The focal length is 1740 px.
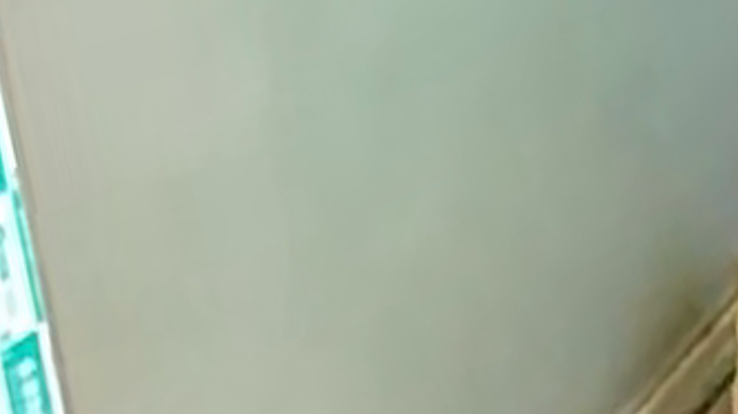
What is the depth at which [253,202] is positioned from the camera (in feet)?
2.700

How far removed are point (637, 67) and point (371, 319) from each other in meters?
0.310

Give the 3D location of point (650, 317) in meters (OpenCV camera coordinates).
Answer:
(0.202, 0.080, 1.238)

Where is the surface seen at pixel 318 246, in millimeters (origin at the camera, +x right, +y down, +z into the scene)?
(-26, 20, 889)

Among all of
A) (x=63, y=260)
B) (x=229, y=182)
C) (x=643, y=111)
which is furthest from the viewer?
(x=643, y=111)

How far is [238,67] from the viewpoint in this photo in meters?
0.757

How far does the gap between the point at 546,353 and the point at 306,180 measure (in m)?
0.317

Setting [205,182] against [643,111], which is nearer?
[205,182]

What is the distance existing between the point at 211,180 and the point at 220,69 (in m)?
0.060

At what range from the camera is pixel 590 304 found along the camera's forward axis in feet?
3.839

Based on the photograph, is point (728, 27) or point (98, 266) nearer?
point (98, 266)

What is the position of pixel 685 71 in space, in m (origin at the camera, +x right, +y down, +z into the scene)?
(0.222, -0.095, 1.206)

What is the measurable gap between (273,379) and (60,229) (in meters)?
0.223

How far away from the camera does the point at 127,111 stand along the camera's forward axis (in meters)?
0.695

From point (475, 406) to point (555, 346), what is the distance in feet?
0.308

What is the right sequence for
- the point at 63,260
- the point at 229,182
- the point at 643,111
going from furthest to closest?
the point at 643,111 > the point at 229,182 > the point at 63,260

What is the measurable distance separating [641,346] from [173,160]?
57.3cm

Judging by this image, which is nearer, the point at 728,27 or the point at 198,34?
the point at 198,34

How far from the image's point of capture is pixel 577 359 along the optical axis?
1.151 metres

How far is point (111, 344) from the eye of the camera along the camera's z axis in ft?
2.532

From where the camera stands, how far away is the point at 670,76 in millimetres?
1193

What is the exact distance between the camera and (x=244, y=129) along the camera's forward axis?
0.787 metres

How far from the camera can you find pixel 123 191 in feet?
2.373
